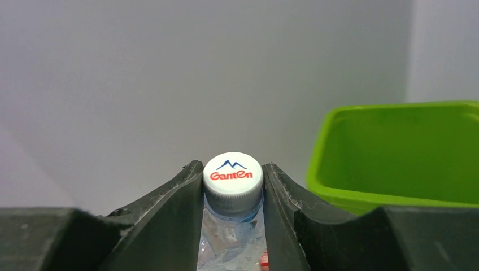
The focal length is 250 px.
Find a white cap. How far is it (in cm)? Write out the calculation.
Location: (231, 171)
Endpoints: (233, 152), (233, 216)
Size in the image = 216 - 152 = 64 px
Physical size ~ 3.3 cm
Distance from the camera = focal length * physical size / size in the image = 250 * 3.3 / 64 = 12.9 cm
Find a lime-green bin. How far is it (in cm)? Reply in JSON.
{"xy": [395, 156], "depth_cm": 58.0}
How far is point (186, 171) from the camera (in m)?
0.117
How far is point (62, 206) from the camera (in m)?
0.905
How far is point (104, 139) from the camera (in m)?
0.788
